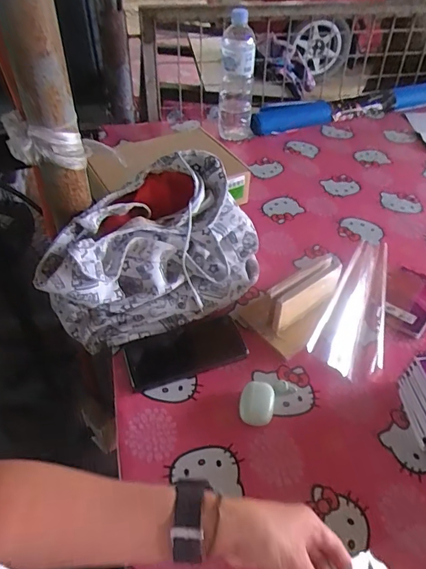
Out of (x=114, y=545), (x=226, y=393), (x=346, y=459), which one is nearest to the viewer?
(x=114, y=545)

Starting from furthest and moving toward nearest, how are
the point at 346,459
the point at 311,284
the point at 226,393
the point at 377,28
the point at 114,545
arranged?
the point at 377,28 → the point at 311,284 → the point at 226,393 → the point at 346,459 → the point at 114,545

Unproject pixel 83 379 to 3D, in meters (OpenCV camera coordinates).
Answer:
(-0.447, 0.328, 1.522)

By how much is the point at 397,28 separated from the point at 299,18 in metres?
0.252

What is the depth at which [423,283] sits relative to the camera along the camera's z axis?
711 mm

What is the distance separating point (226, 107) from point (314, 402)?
75.4 centimetres

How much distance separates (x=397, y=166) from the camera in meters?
0.992

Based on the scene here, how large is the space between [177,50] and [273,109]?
68.8 centimetres

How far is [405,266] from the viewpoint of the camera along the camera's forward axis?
0.737 metres

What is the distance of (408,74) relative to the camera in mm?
1208

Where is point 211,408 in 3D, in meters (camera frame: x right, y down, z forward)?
(-0.002, 0.156, 0.555)

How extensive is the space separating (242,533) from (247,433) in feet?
0.593

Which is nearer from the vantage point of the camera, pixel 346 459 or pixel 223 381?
pixel 346 459

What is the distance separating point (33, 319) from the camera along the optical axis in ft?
4.738

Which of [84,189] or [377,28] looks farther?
[377,28]

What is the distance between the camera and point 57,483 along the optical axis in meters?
0.365

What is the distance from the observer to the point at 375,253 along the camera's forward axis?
2.481ft

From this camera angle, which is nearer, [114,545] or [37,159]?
[114,545]

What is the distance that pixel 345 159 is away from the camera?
3.294ft

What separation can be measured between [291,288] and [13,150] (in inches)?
15.60

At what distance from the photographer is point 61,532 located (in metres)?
0.349

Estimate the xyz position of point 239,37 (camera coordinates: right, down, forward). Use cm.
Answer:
(6.0, -56.7, 101.2)

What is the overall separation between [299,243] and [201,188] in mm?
240
